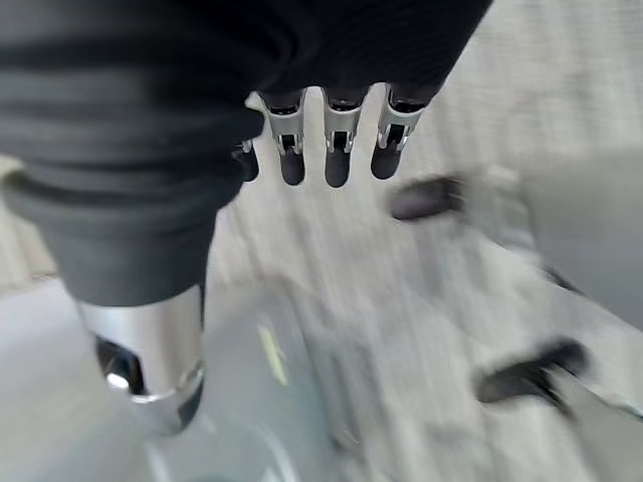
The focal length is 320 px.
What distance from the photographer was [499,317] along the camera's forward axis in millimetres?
559

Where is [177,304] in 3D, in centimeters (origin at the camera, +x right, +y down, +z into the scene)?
(-2.9, 1.1, 7.1)

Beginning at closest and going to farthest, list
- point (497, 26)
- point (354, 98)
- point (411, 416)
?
point (354, 98) → point (497, 26) → point (411, 416)

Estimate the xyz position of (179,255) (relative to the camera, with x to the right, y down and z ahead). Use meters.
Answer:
(-0.026, 0.000, 0.065)

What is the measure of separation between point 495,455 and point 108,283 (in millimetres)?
780

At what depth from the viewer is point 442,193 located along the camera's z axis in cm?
50.4

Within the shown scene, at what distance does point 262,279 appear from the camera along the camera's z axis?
63.2 cm

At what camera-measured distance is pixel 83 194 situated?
0.173 ft

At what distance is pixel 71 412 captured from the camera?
26.4 centimetres

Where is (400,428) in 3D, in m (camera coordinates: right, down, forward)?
(0.190, 0.350, 0.640)

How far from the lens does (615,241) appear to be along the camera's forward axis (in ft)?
0.60

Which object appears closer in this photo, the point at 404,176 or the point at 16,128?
the point at 16,128

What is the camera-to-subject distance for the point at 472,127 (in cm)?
50.2

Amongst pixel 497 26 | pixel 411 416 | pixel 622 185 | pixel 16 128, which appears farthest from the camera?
pixel 411 416

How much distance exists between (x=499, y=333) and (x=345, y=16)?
63.2cm

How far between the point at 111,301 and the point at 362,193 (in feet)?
1.75

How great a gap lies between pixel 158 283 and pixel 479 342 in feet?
2.08

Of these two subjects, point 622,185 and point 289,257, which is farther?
point 289,257

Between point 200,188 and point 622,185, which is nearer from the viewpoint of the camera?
point 200,188

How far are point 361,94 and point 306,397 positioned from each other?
621 millimetres

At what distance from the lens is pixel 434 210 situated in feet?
1.70

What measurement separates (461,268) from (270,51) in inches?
22.51

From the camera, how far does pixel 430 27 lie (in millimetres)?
71
